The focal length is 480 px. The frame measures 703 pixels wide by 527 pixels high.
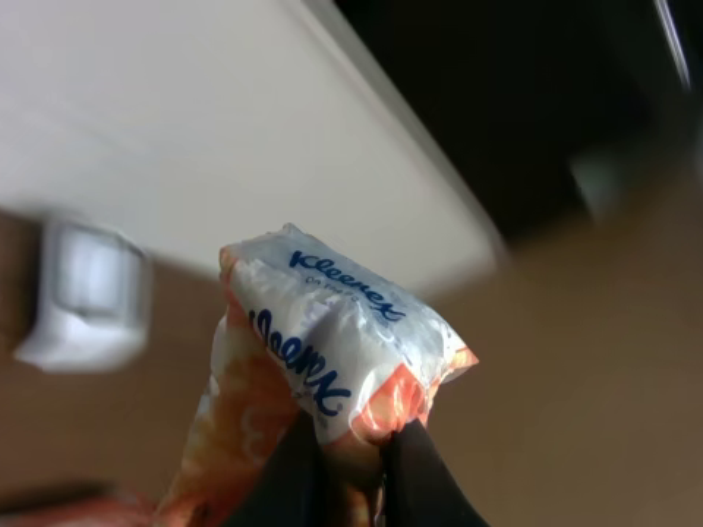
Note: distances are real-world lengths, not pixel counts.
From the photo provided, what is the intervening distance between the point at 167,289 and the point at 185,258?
48mm

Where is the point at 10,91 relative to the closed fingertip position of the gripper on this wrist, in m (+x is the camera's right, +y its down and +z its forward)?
(-0.266, -0.169, 0.274)

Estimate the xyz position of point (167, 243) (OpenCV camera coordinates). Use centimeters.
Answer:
(-23.6, -2.5, 60.9)

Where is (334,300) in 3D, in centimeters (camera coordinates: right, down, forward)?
(-0.3, 0.7, 8.7)

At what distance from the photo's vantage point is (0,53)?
0.343 m

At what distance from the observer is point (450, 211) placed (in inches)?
29.57

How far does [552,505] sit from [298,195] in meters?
0.763

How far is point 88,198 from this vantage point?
49.6 cm

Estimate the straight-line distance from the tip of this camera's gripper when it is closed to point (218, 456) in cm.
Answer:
3.3

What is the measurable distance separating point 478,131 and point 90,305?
51.8cm

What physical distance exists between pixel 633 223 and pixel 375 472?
1.050 m

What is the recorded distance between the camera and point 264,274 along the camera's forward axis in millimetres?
95

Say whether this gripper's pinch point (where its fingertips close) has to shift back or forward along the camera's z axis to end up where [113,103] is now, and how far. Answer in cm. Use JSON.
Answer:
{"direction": "forward", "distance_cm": 31.1}

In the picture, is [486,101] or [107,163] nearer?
[107,163]

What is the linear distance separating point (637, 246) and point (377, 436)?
40.81 inches

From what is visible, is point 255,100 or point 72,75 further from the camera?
point 255,100

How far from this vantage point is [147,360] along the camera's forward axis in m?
0.561

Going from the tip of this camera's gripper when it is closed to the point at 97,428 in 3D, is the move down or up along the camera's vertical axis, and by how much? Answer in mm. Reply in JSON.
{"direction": "down", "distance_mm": 130}

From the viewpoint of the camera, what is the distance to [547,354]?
0.966 metres

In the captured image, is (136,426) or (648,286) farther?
(648,286)

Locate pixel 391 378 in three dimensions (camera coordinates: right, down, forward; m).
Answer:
(0.007, 0.019, 0.079)

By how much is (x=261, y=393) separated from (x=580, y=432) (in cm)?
96.8

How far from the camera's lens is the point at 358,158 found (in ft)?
1.873

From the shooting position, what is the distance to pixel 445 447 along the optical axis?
101.2 cm

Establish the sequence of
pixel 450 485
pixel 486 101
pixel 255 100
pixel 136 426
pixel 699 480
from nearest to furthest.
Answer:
pixel 450 485
pixel 255 100
pixel 136 426
pixel 486 101
pixel 699 480

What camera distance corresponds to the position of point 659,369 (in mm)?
871

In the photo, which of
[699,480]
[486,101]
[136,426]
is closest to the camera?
[136,426]
